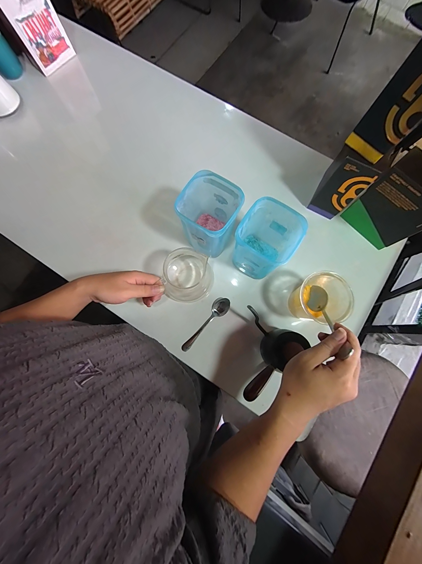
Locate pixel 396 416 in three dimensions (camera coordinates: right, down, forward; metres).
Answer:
(0.294, 0.213, 0.353)

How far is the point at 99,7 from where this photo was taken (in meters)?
1.446

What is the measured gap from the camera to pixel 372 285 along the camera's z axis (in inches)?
19.19

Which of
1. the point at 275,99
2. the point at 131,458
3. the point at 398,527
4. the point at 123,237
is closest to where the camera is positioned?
the point at 131,458

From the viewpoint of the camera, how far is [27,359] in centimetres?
20.2

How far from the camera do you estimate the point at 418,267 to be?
1.355 metres

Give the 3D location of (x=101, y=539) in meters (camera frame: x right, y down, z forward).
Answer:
(-0.068, 0.161, 0.139)

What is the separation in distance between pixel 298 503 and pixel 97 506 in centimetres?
63.8

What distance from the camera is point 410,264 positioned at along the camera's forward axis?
1.361 meters

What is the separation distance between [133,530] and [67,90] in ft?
3.249

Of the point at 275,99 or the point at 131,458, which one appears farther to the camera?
the point at 275,99

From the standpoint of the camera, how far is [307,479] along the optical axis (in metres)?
1.038

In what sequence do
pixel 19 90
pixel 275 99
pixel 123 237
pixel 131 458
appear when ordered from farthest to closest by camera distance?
pixel 275 99
pixel 19 90
pixel 123 237
pixel 131 458

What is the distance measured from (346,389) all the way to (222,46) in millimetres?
2850

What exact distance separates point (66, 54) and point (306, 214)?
773 mm

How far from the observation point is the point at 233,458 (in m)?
0.298

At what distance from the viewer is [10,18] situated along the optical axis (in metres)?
0.502

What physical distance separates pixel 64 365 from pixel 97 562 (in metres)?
0.144

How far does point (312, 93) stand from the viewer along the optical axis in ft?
5.875

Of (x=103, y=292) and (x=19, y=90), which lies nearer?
(x=103, y=292)

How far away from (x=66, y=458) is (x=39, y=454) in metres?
0.017

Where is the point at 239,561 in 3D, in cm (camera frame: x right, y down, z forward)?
(3.1, 30.3, 24.2)

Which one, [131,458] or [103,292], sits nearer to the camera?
[131,458]
